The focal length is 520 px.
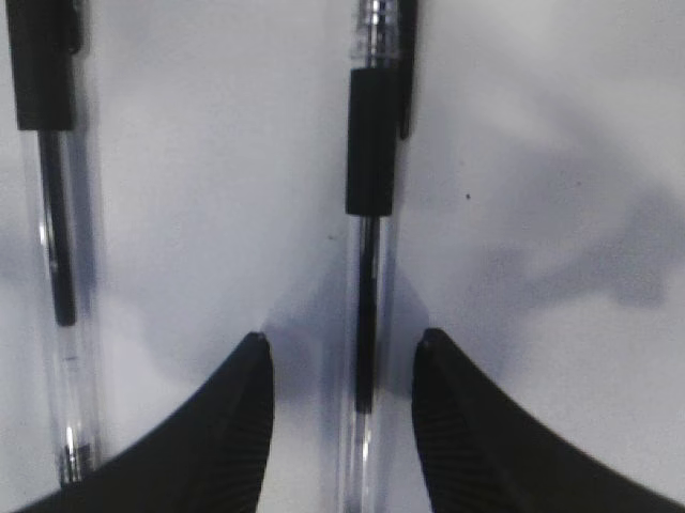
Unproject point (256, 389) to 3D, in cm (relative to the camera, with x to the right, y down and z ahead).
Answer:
(-1.7, 2.9, 10.0)

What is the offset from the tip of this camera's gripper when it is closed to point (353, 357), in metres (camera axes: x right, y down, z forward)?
(0.003, 0.003, 0.001)

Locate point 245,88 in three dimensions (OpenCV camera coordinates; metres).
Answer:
(-0.021, -0.032, 0.114)

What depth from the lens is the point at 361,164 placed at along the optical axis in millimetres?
110

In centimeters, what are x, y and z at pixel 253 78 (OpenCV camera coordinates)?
(-2.0, -3.4, 11.4)

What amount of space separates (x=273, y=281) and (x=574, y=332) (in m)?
0.069

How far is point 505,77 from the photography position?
0.111 metres

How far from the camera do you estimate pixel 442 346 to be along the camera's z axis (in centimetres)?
10.6

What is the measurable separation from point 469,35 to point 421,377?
72 mm

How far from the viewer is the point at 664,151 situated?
0.367ft

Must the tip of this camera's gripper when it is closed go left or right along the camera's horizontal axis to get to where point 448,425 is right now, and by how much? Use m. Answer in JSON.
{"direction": "right", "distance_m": 0.019}

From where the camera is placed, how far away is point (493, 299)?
11.9cm

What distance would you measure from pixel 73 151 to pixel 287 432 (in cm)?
8.2

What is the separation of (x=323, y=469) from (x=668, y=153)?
4.16 inches

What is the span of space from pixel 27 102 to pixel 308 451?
100 mm

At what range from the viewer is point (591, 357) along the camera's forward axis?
4.72 inches

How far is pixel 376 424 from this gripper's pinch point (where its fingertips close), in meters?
0.022

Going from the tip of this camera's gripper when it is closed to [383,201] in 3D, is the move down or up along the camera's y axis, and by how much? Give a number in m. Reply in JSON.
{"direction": "up", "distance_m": 0.033}

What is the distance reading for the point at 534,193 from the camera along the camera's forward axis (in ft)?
0.376

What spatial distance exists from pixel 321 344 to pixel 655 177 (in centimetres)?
8.2

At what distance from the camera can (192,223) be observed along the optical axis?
0.120m

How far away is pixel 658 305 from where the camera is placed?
117 mm
